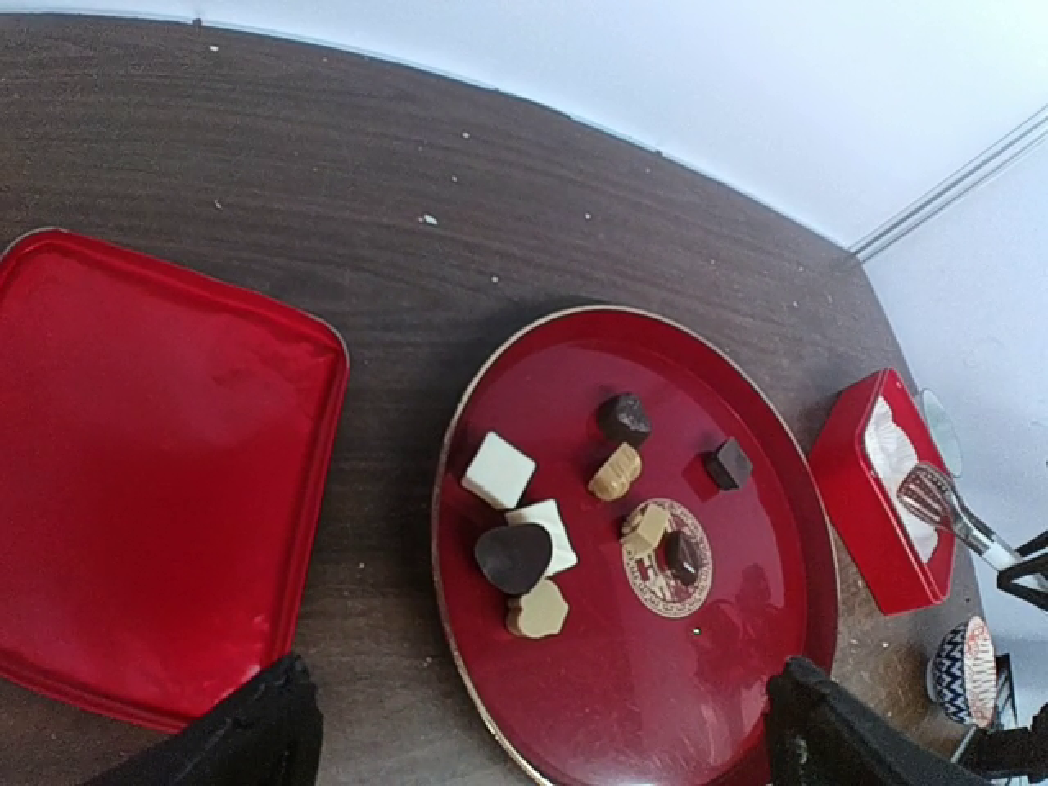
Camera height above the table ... 0.23 metres
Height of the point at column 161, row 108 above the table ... 0.00 metres
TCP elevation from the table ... 0.14 metres
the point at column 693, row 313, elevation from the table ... 0.00 metres
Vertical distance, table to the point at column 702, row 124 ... 0.04 metres
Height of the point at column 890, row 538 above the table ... 0.04 metres
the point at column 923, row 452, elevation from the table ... 0.04 metres
